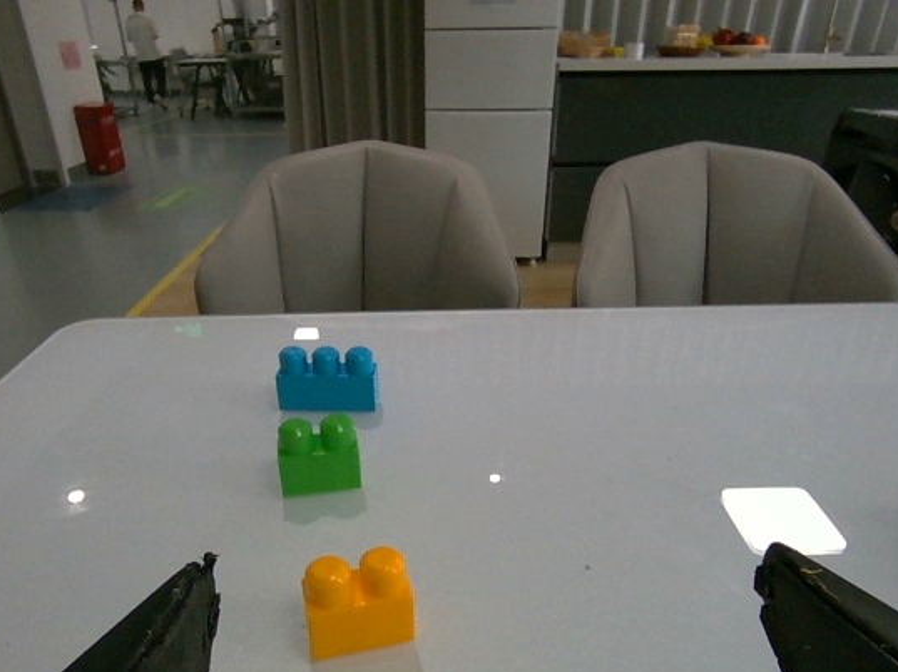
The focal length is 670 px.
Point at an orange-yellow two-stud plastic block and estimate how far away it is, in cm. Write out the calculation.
Pixel: (360, 609)
Endpoints: (307, 610), (411, 593)
Apparent size = √((411 − 307)² + (610 − 593)²) = 105 px
Real size ≈ 6.0 cm
Distance from the camera = focal length × real size / apparent size = 670 × 6.0 / 105 = 38.3 cm
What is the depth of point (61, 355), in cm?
79.5
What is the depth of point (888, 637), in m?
0.08
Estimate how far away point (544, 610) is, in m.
0.43
